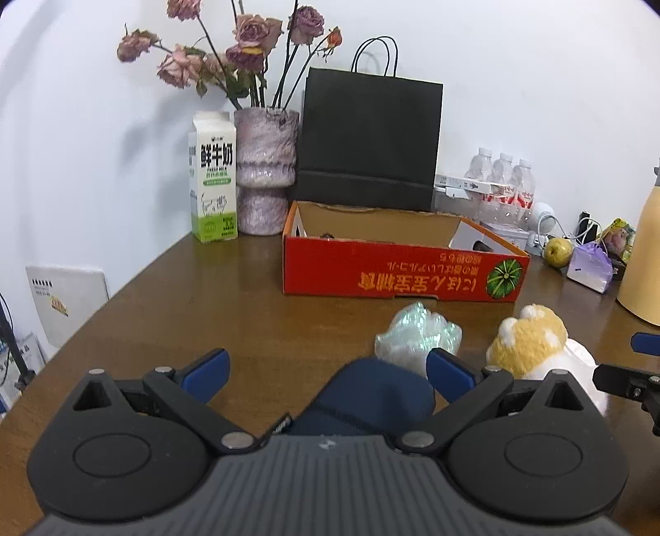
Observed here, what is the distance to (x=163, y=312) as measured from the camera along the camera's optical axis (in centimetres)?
29.6

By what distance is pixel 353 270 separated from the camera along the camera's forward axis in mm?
345

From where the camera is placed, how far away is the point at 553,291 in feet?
1.416

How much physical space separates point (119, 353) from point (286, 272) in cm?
19.8

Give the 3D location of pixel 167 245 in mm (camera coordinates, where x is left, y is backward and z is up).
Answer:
(398, -687, 73)

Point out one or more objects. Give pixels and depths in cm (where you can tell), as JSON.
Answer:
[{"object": "dark blue fabric roll", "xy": [371, 396], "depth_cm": 18.0}, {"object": "yellow-and-white plush hamster", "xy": [530, 338], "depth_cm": 19.2}, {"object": "shiny iridescent pouch", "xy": [419, 334], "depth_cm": 21.1}, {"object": "black paper bag", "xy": [369, 140], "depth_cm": 51.1}, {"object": "milk carton", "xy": [215, 182], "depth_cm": 48.4}, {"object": "yellow jug", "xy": [644, 264]}]

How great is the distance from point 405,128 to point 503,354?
0.440 metres

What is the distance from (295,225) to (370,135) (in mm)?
228

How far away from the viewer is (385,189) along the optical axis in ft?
1.776

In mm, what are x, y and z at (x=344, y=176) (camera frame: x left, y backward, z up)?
(-29, -533, 176)

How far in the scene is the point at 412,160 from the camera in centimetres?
52.1

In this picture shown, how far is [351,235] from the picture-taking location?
22.06 inches

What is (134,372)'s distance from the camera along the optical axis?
20.8 centimetres

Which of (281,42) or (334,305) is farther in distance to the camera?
(281,42)

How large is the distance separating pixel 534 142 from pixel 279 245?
0.678 m

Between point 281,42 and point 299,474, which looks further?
point 281,42

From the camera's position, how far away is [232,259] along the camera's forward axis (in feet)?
1.478

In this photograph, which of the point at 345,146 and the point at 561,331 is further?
the point at 345,146
